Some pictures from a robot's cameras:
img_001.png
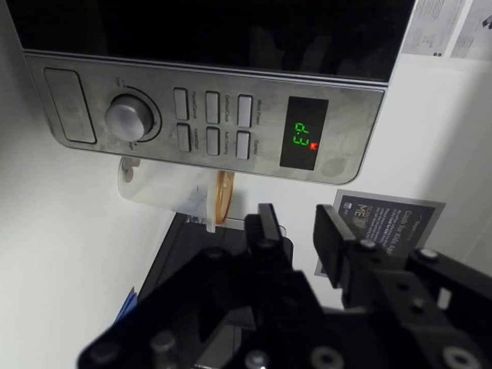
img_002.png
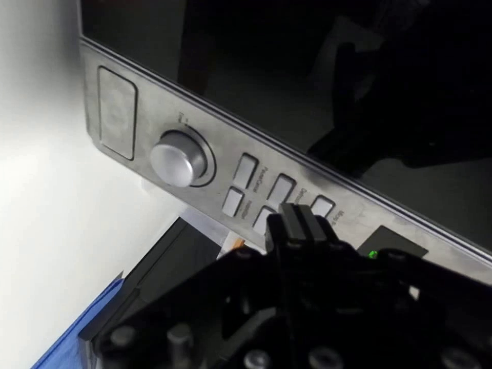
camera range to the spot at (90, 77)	21 cm
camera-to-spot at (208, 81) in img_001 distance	23 cm
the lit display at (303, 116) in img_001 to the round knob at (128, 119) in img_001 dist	12 cm
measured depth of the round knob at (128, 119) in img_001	25 cm
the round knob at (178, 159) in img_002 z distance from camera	20 cm
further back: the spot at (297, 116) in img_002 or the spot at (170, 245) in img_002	the spot at (170, 245) in img_002
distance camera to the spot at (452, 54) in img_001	64 cm
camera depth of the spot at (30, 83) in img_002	21 cm
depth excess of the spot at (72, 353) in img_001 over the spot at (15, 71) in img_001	15 cm
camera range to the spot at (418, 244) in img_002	18 cm
